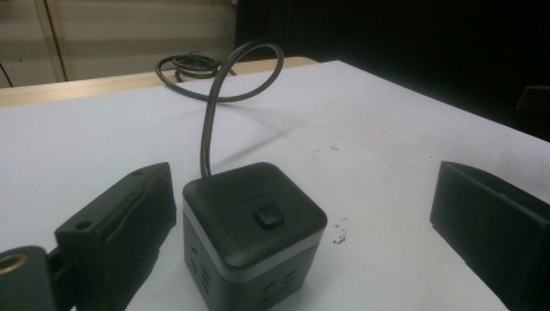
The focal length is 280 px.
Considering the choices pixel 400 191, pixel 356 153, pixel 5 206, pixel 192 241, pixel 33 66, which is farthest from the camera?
pixel 33 66

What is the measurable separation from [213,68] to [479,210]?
428 millimetres

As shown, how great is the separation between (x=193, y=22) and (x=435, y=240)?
160.9cm

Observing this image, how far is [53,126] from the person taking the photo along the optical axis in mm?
261

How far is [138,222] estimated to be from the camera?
0.214 feet

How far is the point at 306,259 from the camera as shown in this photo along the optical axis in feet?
0.491

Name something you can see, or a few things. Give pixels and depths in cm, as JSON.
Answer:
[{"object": "top button", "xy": [269, 217], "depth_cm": 13.4}]

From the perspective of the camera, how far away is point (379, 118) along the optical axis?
40.5 centimetres

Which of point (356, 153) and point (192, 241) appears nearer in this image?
point (192, 241)

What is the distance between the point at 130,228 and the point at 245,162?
0.206 metres

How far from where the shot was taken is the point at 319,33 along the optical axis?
1101 millimetres

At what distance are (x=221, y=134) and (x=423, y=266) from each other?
0.713ft

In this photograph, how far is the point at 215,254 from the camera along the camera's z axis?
0.121 m

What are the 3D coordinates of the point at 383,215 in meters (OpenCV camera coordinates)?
(0.092, 0.051, 0.240)

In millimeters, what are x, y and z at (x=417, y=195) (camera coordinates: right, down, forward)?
(138, 38, 272)

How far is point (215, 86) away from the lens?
8.78 inches

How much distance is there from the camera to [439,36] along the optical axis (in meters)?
0.703

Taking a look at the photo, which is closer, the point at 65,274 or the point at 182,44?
the point at 65,274
